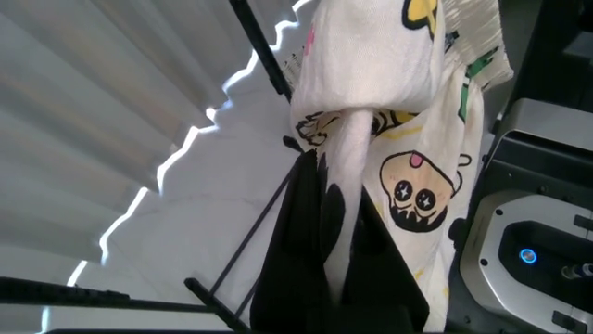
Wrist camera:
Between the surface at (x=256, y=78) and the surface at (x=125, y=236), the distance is 1.028 m.
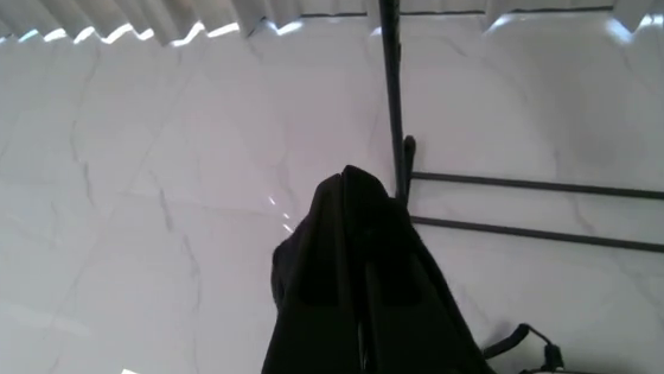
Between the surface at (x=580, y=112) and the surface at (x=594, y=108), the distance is 0.039 m.
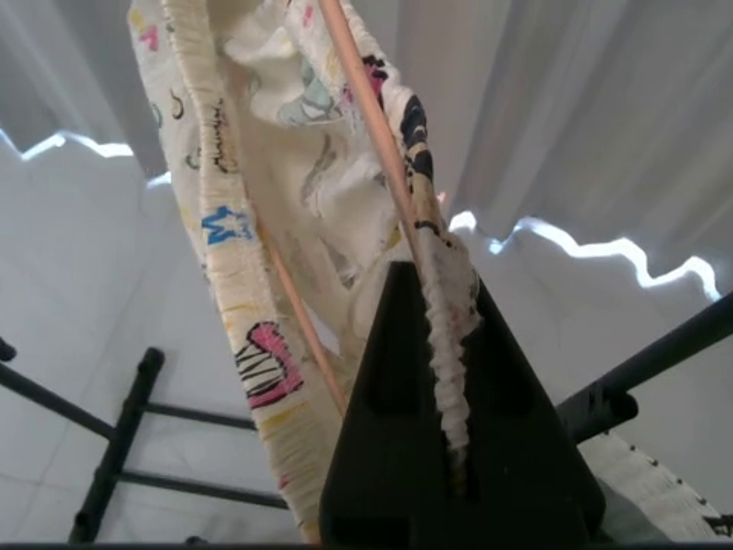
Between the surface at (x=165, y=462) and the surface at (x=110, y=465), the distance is 0.103 m.
